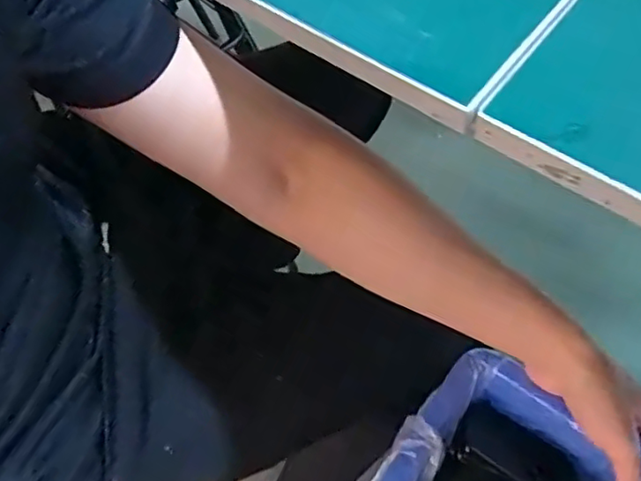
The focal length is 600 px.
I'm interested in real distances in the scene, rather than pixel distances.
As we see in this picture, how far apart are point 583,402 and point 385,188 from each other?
205 millimetres

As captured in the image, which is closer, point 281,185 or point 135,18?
point 135,18

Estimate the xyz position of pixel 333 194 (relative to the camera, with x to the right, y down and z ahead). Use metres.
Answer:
(0.009, -0.029, 0.361)

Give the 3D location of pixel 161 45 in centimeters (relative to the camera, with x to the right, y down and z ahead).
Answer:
(-7.9, -9.9, 29.8)

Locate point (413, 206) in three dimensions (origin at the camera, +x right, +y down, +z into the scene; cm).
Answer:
(6.1, -2.3, 37.8)

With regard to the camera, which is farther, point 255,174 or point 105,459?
point 105,459

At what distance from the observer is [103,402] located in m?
0.44

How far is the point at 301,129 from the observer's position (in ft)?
1.15

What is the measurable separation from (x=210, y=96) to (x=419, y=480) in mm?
317

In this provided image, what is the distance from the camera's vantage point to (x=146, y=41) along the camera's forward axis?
0.963 feet

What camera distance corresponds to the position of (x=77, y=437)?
0.43 metres

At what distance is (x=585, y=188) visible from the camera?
0.21 m

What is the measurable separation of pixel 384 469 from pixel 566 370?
0.492ft

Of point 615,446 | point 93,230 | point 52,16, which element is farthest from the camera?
point 93,230

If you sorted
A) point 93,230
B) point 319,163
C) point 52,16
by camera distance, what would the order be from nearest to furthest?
point 52,16 → point 319,163 → point 93,230

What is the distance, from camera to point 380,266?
392mm

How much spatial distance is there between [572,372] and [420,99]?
25.9 cm

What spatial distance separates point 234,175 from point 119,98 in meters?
0.08

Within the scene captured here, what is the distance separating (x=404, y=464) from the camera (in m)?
0.45

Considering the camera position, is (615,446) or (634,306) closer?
(615,446)

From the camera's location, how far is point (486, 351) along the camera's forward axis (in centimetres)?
47.2

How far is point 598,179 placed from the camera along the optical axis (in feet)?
0.68

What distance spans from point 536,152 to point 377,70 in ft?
0.25
